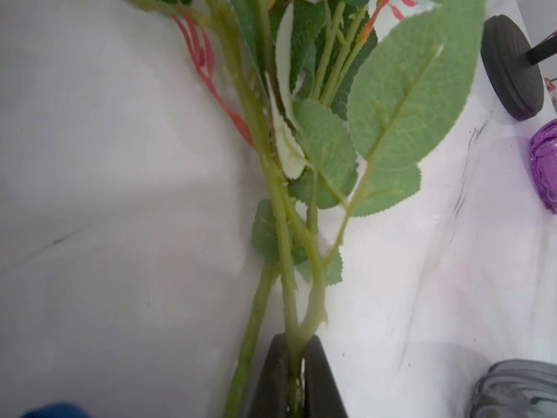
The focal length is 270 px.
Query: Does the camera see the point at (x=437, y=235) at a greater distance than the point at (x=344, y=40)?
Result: yes
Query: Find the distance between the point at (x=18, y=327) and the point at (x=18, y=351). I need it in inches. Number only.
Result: 0.2
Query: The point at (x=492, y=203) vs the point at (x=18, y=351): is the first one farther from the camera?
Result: yes
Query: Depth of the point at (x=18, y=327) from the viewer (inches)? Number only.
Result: 2.7
